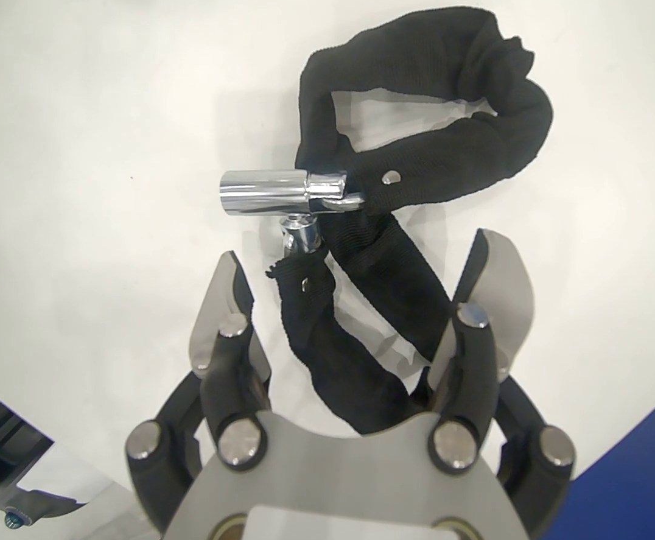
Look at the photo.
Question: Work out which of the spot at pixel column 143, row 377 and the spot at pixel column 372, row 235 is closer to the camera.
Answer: the spot at pixel column 372, row 235

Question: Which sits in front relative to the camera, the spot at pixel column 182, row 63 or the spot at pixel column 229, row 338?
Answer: the spot at pixel column 229, row 338

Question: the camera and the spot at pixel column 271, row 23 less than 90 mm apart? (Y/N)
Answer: N

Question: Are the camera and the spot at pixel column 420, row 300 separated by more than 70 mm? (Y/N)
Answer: Y

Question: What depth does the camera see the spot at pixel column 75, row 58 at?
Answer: 118 mm

